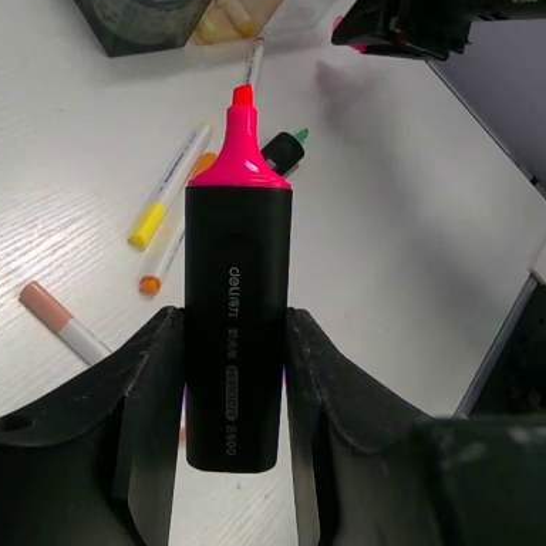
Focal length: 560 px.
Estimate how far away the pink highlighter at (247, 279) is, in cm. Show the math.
Physical span ≈ 2.6 cm
Edges: (186, 278), (287, 280)
Span in the image = √((287 - 186)² + (280 - 278)²) = 101 px
Depth = focal length · physical span / span in the image = 560 · 2.6 / 101 = 14.4 cm
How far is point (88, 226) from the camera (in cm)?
34.5
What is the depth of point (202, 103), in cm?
44.0
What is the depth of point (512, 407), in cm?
45.0
